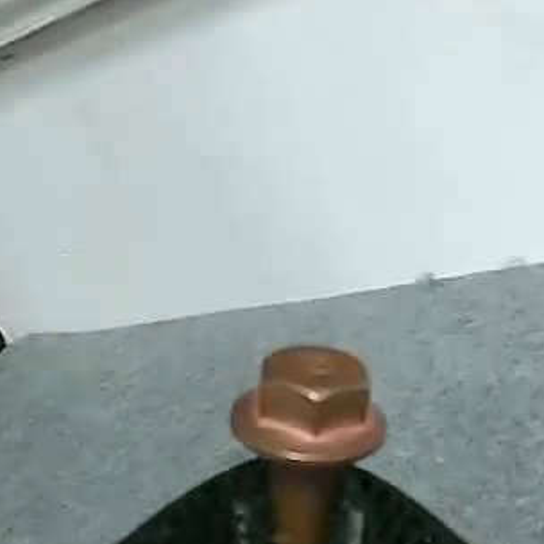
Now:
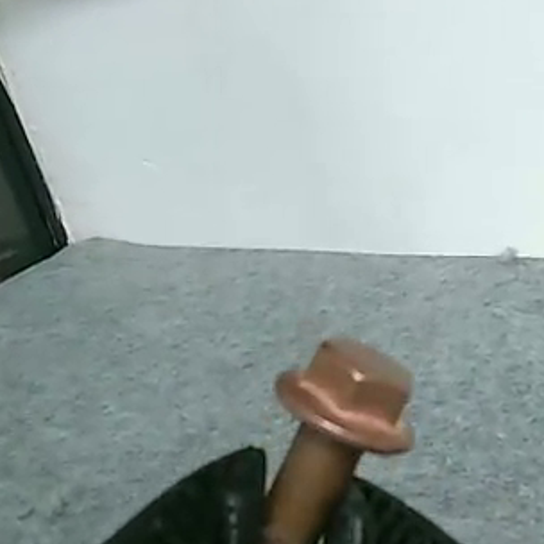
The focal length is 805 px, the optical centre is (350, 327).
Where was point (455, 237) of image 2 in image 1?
[374, 271]
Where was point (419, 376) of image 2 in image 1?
hidden
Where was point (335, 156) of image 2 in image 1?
[246, 216]
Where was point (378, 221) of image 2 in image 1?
[299, 269]
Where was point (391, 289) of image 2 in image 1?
[322, 333]
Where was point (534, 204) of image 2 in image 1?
[439, 228]
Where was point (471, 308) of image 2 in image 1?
[399, 339]
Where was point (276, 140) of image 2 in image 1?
[186, 211]
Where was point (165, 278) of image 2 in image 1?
[105, 362]
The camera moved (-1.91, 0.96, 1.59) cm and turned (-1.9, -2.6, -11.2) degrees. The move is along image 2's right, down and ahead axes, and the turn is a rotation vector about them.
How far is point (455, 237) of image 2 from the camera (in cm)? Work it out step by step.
Same point in image 1: (374, 271)
Lens distortion: small
Corrected for the turn = (374, 271) rotated by (1.9, 2.6, 11.2) degrees = (424, 253)
Disparity in x = 424 - 455 = -31 px
Pixels from centre = 424 - 350 = 74 px
Depth = (focal length * move right - pixels from centre * move ahead) / disparity = (805 * (-1.91) - 74 * 1.59) / (-31) = (-1537.55 - 117.66) / (-31) = -1655.21 / (-31) = 53.4 cm
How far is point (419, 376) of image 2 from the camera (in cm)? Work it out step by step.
Same point in image 1: hidden, so can't triangulate
Estimated depth ~ 41.3 cm
